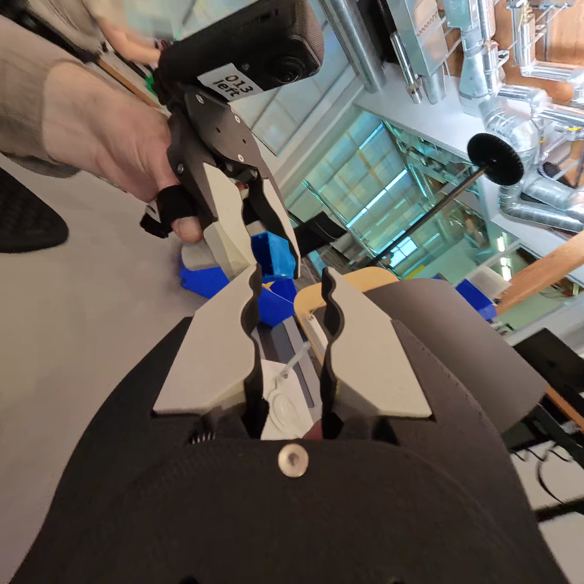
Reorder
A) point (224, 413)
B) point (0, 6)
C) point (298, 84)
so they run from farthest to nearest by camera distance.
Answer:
point (298, 84) > point (0, 6) > point (224, 413)

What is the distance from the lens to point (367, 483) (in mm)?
47

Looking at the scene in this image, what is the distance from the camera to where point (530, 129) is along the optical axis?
7.655 feet

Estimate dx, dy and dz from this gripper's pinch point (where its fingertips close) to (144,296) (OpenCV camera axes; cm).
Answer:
(-26.2, 2.3, 28.3)

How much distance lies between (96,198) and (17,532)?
0.54 metres

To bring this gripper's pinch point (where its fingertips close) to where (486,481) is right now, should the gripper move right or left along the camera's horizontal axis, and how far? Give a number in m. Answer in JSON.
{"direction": "right", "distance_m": 0.040}

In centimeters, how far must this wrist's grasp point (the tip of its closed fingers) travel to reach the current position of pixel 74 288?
37.6

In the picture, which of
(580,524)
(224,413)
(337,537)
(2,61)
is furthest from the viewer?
(580,524)

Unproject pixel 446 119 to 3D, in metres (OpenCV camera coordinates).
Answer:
(1.991, -2.214, 3.154)

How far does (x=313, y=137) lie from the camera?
4.85 meters

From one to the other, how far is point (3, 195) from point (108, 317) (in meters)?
0.23

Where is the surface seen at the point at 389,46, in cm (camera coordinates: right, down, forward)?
(160.3, -403.8, 402.8)

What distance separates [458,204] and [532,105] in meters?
2.59

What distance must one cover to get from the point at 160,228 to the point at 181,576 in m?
0.24

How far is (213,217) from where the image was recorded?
0.490ft

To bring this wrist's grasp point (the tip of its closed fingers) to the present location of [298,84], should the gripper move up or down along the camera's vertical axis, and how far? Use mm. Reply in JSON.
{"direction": "up", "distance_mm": 3697}

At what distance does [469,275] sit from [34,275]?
181.8 centimetres

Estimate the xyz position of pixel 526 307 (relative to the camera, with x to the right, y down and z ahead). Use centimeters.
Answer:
(313.3, 20.9, 327.6)

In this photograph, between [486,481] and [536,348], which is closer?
[486,481]

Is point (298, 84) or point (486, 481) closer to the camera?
point (486, 481)

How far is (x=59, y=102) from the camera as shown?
0.17m

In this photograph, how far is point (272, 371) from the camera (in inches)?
21.26

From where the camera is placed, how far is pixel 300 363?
0.65 metres

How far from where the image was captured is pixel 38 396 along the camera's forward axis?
0.835 ft

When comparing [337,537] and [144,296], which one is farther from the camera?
[144,296]

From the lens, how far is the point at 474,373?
41.2 cm

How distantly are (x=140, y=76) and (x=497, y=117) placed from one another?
3.25 meters
